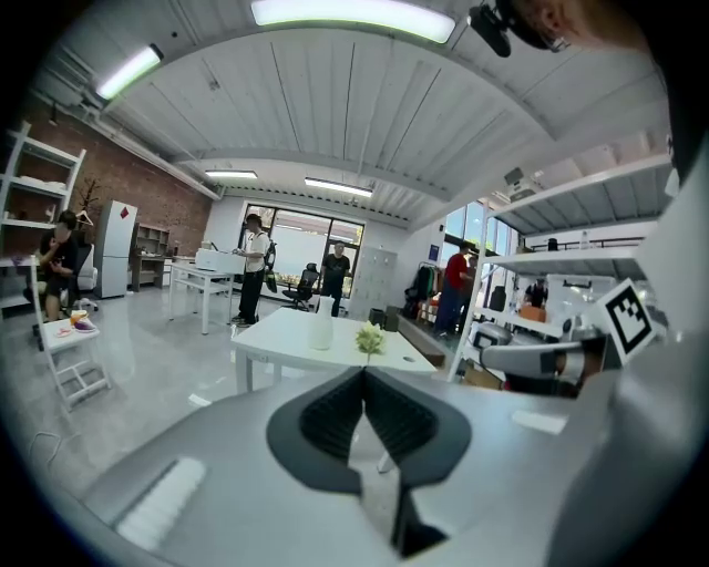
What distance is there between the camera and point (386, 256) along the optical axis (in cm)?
393.3

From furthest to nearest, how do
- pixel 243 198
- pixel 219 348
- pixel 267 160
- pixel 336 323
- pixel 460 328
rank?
pixel 243 198 → pixel 460 328 → pixel 267 160 → pixel 219 348 → pixel 336 323

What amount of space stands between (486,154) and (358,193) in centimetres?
199.7

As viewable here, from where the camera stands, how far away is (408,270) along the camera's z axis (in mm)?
4391

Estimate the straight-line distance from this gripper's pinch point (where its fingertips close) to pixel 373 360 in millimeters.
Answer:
563

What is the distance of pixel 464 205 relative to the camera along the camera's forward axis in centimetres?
241.0

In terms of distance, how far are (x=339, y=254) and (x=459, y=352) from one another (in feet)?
7.308

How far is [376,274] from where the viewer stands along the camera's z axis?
3.928 metres

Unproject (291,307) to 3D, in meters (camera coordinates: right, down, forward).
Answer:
(-1.426, 0.511, 3.419)

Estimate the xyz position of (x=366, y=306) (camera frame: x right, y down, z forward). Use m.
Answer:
(0.182, 0.540, 3.930)

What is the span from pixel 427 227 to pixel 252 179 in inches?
186.68

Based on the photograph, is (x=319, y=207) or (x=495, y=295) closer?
(x=495, y=295)

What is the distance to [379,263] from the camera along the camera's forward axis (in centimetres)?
392.3

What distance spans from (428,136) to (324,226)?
339.6 centimetres

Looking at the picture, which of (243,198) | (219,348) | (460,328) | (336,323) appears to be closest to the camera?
(336,323)

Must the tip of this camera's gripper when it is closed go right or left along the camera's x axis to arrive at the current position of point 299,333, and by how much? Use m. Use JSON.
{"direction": "left", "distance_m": 0.278}

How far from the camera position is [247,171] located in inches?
91.04

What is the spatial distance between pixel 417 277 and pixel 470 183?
255.9 centimetres

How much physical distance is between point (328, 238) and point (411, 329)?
311.6 centimetres

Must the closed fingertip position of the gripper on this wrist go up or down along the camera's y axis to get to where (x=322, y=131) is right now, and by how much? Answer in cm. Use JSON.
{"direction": "up", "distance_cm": 206.5}

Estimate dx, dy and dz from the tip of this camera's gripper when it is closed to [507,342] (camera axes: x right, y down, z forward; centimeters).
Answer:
(110.4, 38.9, 84.9)

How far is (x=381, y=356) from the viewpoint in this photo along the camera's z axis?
2.186 feet

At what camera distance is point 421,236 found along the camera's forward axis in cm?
443.0

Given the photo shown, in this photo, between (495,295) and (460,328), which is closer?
(495,295)

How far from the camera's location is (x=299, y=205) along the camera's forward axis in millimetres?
4085

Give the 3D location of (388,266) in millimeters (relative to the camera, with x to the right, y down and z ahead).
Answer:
(715, -414, 3953)

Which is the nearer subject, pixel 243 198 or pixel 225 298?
pixel 225 298
